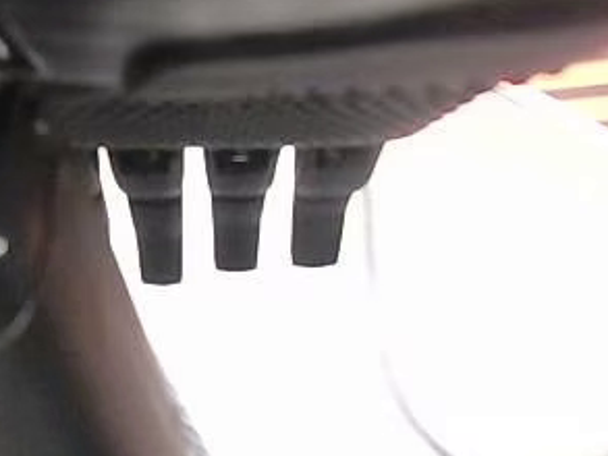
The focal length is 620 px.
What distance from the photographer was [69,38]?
5.1 cm

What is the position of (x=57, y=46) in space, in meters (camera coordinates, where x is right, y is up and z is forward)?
(-0.021, 0.015, 0.052)

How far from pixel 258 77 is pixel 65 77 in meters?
0.017

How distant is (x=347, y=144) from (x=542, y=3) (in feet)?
0.080

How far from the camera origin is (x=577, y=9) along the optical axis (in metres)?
0.055

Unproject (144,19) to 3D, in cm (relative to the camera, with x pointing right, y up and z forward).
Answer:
(-1.3, 1.6, 5.0)

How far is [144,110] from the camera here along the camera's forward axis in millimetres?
62

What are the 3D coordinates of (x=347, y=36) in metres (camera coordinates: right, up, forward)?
(0.003, 0.015, 0.053)

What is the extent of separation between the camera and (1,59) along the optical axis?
0.053 m

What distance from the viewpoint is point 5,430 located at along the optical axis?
0.059 metres

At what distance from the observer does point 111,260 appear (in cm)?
7.2

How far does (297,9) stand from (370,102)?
0.051 ft

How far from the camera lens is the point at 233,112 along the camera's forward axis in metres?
0.063

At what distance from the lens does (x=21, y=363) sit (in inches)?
2.28

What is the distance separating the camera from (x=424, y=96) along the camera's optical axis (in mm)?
63
